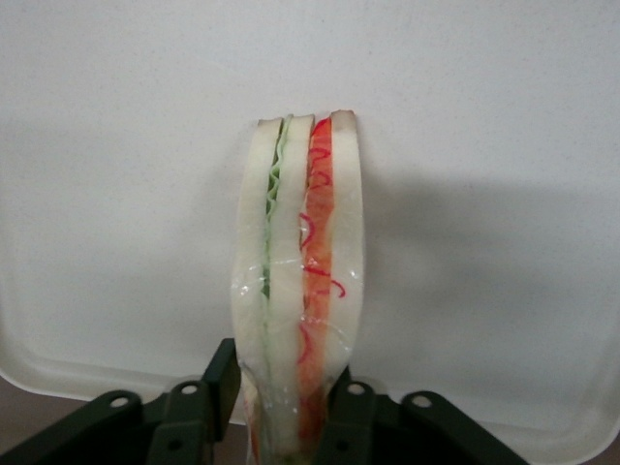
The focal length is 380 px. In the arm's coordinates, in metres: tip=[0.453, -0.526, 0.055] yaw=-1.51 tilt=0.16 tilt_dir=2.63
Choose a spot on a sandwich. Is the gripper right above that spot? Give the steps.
Sandwich: at (300, 281)
Spot straight below the gripper: (284, 357)
Offset right in the picture ≈ 0.009 m
Offset up in the picture ≈ 0.042 m
Picture right, in the arm's axes = (cos(yaw), sin(yaw)) = (cos(-1.51), sin(-1.51)) = (0.061, -0.998)
Picture up, in the arm's axes = (-sin(yaw), cos(yaw)) = (0.998, 0.061)
Move = offset right × picture right + offset up × picture up = 0.009 × (0.061, -0.998) + 0.042 × (0.998, 0.061) = (0.042, -0.006) m
Goal = tip + move = (0.453, -0.526) + (0.042, -0.006) = (0.495, -0.532) m
Distance to move = √(0.042² + (-0.006)²) = 0.042 m
Lined up (within 0.02 m)? 0.042 ≥ 0.02, so no
